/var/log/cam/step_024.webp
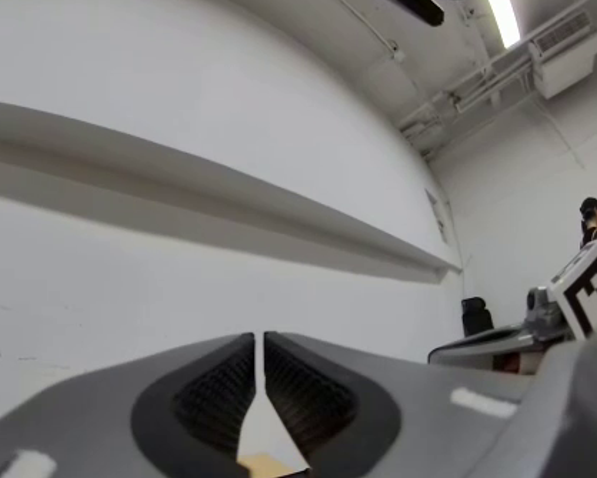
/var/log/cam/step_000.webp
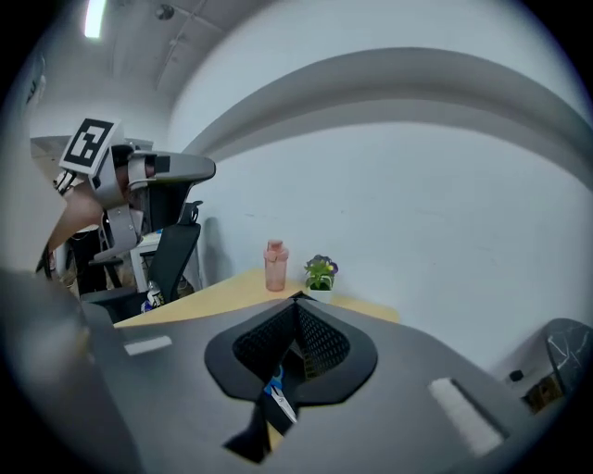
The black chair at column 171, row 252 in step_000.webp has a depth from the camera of 67 cm.
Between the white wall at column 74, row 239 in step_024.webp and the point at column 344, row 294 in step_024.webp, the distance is 95 cm.
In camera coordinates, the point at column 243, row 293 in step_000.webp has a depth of 47 cm.
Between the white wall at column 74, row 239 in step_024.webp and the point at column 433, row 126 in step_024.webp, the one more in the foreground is the white wall at column 74, row 239 in step_024.webp.
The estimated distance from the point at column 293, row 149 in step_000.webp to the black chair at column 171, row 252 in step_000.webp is 88 cm.
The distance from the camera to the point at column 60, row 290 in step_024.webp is 28 cm.
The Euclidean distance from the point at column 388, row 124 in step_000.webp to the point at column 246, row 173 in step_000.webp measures 66 cm.
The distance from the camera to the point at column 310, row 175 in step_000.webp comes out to 50 cm.
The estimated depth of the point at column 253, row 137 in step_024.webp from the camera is 59 cm.
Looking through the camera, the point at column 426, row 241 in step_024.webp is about 144 cm away.
